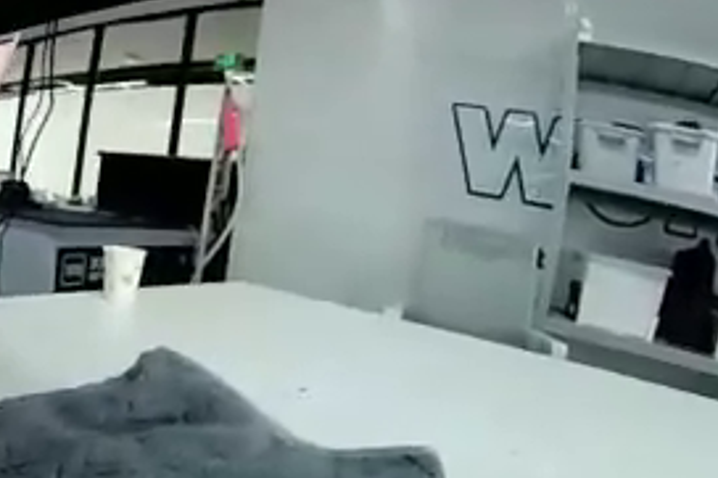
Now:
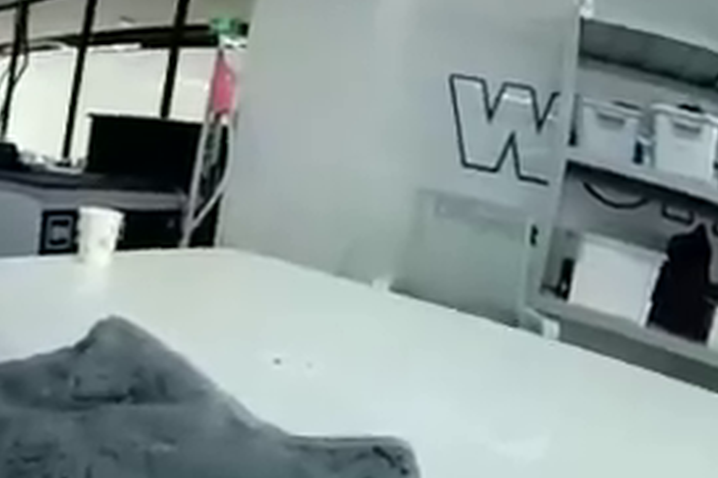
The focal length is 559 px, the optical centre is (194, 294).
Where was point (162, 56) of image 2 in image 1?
[169, 93]
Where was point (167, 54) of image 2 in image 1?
[174, 91]
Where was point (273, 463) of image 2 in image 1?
[315, 472]
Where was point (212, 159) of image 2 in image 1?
[222, 195]
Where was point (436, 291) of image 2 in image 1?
[446, 318]
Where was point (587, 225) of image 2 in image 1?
[592, 246]
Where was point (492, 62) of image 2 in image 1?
[494, 89]
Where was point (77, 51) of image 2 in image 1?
[85, 89]
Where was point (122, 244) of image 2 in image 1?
[144, 280]
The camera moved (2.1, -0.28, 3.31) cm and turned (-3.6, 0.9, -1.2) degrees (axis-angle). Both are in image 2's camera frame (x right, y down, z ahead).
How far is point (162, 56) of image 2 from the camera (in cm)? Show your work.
Match in image 1: (169, 93)
Lens distortion: too large to triangulate
Depth ≈ 385.9 cm
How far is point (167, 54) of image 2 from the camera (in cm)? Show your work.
Match in image 1: (174, 91)
Lens distortion: too large to triangulate
Depth ≈ 383.0 cm
